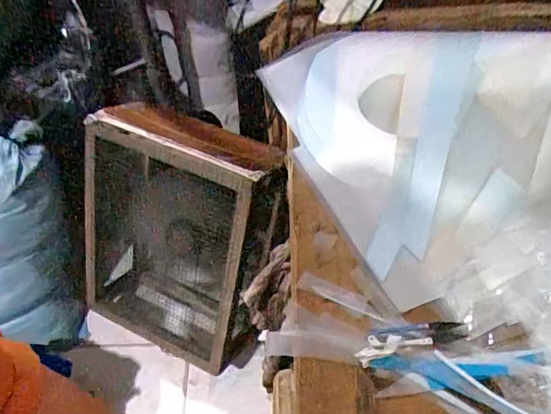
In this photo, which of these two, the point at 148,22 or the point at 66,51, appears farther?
the point at 148,22

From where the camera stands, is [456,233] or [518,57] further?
[518,57]

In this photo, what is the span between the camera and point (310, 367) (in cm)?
59.3

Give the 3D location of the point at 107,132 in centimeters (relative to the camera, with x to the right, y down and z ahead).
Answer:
(-39.6, -17.0, 117.5)

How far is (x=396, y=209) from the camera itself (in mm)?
737

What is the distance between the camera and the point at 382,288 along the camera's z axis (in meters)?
0.65

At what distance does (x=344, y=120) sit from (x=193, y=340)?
2.490ft

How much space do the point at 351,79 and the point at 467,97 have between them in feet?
0.63

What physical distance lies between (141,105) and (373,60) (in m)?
0.67

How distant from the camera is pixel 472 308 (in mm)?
628

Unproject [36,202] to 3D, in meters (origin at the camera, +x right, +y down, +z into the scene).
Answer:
(-0.570, -0.007, 1.161)

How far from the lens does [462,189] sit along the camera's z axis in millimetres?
749

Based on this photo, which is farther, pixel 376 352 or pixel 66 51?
pixel 66 51

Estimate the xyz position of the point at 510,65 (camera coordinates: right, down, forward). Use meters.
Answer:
(0.398, -0.234, 0.885)

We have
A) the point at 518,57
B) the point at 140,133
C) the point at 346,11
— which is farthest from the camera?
the point at 140,133

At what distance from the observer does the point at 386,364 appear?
1.915 ft

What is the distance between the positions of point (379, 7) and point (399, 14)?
44mm

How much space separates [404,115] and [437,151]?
0.270 ft

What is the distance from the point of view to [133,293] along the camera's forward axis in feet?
5.05

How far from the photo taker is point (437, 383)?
1.889ft

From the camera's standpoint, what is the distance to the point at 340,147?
0.82m

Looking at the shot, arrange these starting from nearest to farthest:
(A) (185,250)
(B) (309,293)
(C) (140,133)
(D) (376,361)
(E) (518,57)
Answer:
(D) (376,361) < (B) (309,293) < (E) (518,57) < (C) (140,133) < (A) (185,250)

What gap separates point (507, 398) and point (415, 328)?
129mm
